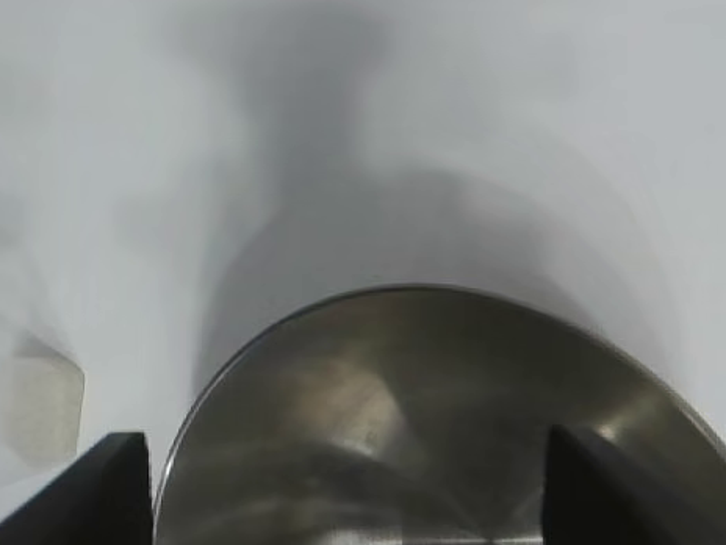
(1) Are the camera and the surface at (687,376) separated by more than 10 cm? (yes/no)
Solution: Yes.
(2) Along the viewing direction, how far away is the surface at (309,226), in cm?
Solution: About 36.2 cm.
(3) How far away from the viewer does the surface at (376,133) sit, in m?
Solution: About 0.355 m.
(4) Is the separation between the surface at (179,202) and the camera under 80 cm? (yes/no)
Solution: Yes.
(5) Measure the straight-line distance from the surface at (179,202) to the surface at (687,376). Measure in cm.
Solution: About 23.7 cm.
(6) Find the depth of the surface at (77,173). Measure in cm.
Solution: About 41.0 cm.
